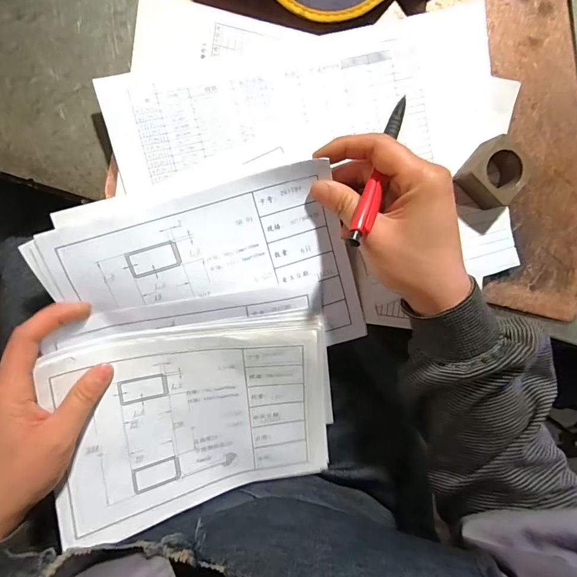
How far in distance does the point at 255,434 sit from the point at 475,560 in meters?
0.172

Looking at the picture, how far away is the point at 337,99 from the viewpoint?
0.919ft

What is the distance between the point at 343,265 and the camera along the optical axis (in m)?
0.285

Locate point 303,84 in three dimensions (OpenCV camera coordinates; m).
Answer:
(0.010, -0.153, 0.273)

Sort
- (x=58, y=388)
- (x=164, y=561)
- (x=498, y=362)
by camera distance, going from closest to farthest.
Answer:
(x=164, y=561)
(x=498, y=362)
(x=58, y=388)

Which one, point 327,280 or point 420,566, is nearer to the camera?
point 420,566

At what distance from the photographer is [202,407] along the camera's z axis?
0.299 metres

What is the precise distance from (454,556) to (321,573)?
8.1cm

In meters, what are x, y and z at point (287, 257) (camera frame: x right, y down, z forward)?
(-0.002, -0.024, 0.275)

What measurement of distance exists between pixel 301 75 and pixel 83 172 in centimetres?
17.8

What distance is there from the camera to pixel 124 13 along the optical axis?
26.2 centimetres

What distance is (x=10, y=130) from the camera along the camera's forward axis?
0.247 metres

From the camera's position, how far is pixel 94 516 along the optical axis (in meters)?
0.263

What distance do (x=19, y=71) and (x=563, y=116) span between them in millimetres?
433

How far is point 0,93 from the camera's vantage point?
0.798 ft

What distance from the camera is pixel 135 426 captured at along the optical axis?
281 millimetres

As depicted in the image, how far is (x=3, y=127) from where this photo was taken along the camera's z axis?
246 mm

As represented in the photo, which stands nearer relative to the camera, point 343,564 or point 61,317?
point 343,564

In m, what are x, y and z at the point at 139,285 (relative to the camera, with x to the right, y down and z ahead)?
(-0.109, -0.002, 0.258)

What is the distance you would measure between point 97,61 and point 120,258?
149 mm

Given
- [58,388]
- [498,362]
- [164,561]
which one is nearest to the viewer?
[164,561]

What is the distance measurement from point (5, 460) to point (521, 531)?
1.054 ft

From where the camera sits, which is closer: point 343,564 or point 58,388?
point 343,564
